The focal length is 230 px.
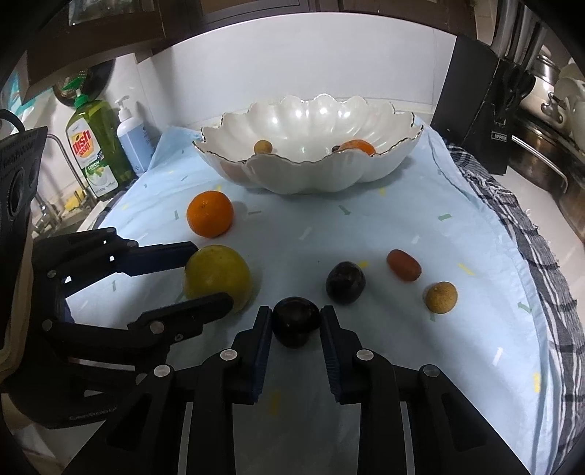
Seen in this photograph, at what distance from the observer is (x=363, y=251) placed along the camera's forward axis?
0.172 meters

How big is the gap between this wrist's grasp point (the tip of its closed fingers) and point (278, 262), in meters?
0.056

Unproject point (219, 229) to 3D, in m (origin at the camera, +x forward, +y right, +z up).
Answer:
(0.199, -0.070, 0.020)

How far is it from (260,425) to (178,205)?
0.837 feet

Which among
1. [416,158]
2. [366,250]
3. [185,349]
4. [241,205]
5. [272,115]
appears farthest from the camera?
[272,115]

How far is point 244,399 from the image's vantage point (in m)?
0.065

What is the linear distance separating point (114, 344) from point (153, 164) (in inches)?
16.88

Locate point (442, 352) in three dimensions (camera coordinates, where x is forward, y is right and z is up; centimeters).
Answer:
(10.9, 9.3, -6.3)

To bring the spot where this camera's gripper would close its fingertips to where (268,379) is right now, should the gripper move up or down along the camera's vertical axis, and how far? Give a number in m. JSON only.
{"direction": "down", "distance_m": 0.038}

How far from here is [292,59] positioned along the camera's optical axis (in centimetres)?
29.3

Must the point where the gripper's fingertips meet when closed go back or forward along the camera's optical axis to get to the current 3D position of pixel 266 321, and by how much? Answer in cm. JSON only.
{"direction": "back", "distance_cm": 2.3}

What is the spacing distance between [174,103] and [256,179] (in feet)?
1.123

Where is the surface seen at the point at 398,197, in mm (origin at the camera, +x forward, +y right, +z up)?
(212, 106, 56)

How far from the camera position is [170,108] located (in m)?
0.340

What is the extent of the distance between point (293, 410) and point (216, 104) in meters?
0.474

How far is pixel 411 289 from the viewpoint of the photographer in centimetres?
14.4

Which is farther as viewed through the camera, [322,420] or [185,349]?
[185,349]

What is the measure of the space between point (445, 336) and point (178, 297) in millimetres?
200

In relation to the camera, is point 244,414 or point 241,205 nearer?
point 244,414

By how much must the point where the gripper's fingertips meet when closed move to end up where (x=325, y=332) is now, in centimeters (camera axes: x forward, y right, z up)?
(-3.1, 1.3, -0.1)

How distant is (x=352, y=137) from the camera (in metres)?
0.309

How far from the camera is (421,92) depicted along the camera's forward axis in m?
0.321

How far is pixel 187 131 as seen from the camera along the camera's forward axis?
0.367 m

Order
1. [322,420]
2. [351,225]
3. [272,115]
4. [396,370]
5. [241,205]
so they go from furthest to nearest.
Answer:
[272,115]
[241,205]
[351,225]
[322,420]
[396,370]

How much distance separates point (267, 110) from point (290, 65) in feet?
0.333

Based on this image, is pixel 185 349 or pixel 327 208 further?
pixel 327 208

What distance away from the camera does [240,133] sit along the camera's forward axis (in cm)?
31.7
